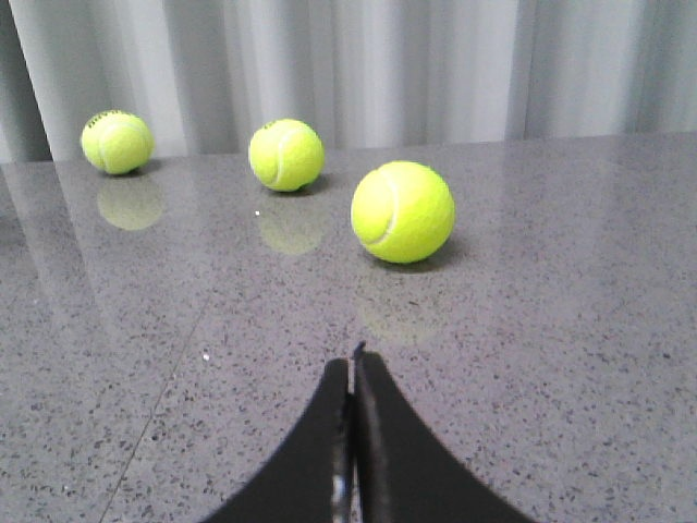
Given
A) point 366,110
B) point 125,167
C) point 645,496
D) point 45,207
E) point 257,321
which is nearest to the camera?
point 645,496

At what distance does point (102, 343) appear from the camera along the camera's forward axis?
0.283 metres

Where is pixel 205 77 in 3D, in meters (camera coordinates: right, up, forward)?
(-0.171, 0.200, 0.622)

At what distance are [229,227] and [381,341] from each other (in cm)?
20.1

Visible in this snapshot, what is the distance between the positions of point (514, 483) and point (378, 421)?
4.95 inches

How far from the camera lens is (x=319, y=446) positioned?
7.9cm

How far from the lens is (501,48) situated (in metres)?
0.608

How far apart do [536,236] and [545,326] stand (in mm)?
117

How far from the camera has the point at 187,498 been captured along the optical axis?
18.9 cm

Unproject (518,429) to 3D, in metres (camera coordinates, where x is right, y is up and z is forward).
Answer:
(0.065, -0.070, 0.210)

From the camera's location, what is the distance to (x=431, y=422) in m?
0.216

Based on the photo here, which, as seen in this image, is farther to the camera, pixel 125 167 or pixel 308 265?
pixel 125 167

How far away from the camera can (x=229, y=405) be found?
23.2 centimetres

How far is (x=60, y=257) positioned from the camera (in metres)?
0.389

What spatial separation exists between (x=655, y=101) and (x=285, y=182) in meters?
0.490

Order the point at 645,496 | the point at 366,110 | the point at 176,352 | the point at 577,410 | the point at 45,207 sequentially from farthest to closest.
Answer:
the point at 366,110, the point at 45,207, the point at 176,352, the point at 577,410, the point at 645,496

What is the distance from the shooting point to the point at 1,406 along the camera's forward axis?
240 mm

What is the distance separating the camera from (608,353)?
0.829 ft

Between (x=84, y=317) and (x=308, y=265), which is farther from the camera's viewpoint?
(x=308, y=265)

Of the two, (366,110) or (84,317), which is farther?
(366,110)

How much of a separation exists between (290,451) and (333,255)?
28.7 cm

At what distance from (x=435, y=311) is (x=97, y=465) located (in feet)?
0.575

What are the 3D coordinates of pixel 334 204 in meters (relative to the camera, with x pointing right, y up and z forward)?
(-0.015, 0.039, 0.456)
